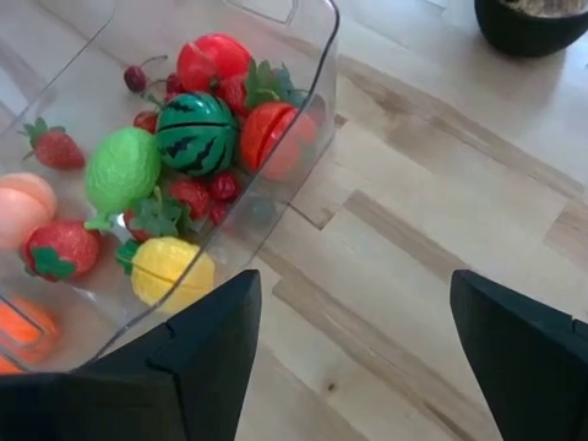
Relative to the produce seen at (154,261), is the gripper positioned on the left or the right in this image?
Answer: right
Do your fingertips sit right of the small watermelon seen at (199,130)? True or false?
Answer: true
Gripper should avoid the small watermelon. Up or down in the image?
Answer: down
